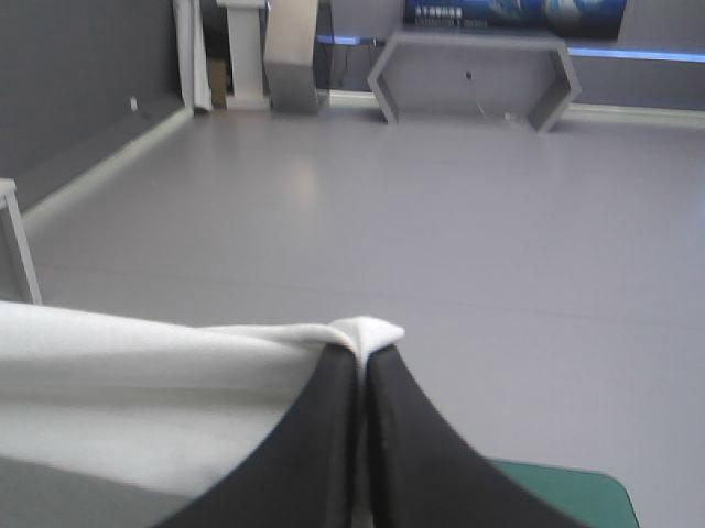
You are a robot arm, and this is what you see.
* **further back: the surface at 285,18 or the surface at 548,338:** the surface at 285,18
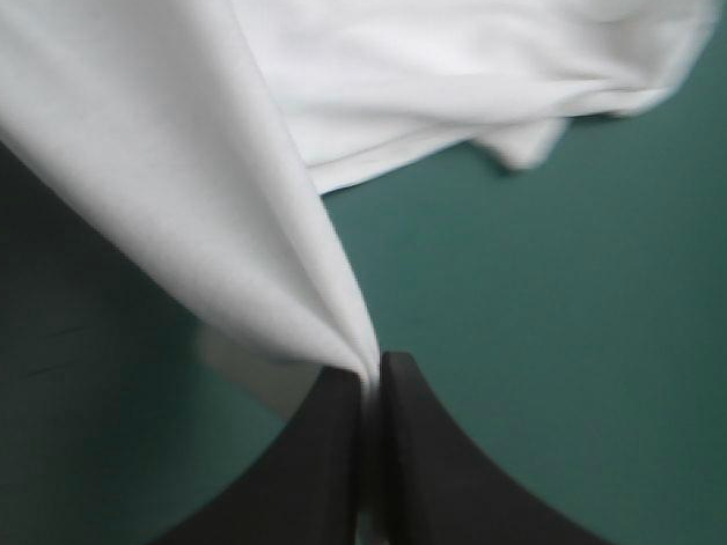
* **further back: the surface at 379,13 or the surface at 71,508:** the surface at 379,13
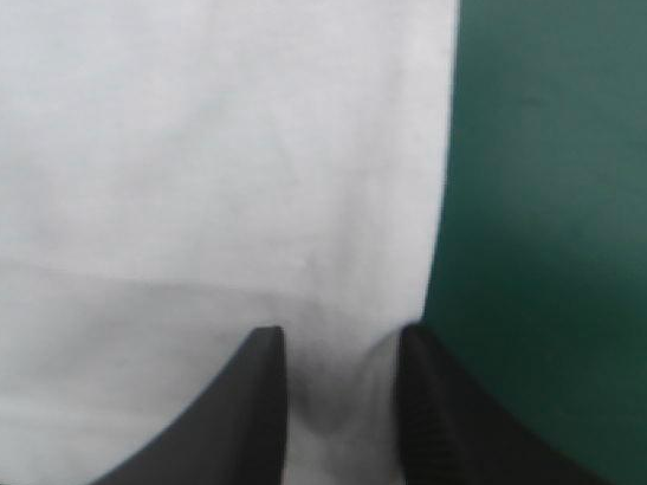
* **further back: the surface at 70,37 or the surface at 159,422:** the surface at 159,422
